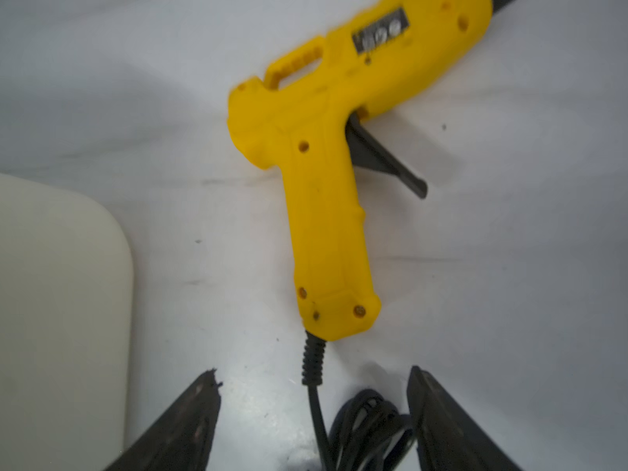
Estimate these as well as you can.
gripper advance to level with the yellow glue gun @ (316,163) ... 44 millimeters.
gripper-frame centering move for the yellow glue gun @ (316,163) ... Left: 1 millimeter and up: 65 millimeters.
